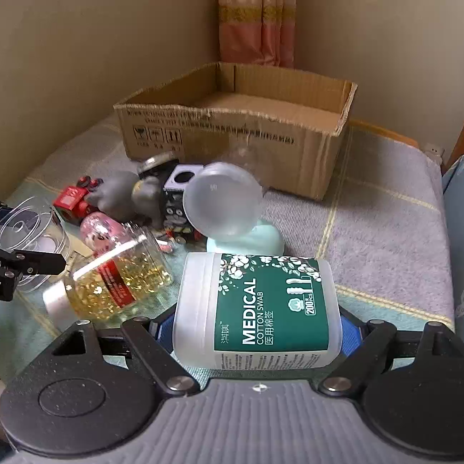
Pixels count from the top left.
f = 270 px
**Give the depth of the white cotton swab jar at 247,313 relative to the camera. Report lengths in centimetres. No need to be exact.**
~11 centimetres

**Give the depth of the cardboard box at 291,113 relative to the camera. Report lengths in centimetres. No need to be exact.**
~38 centimetres

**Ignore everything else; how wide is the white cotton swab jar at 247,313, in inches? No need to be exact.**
~3 inches

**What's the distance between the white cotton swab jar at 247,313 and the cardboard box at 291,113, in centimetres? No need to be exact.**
~36 centimetres

